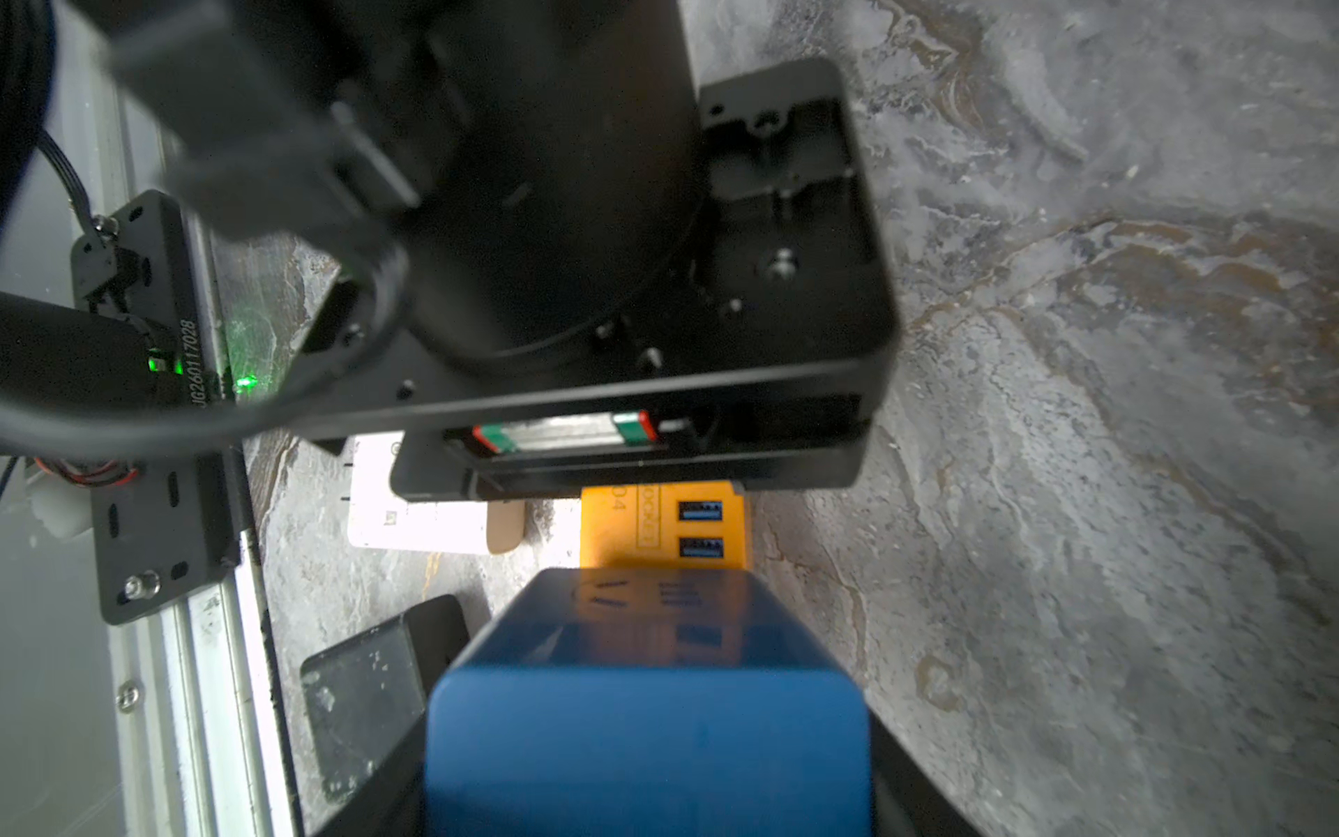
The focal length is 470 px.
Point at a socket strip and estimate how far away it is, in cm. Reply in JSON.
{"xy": [622, 535], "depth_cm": 12.8}
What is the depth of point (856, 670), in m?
0.15
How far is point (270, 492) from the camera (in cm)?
21.4
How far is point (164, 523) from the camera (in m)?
0.21
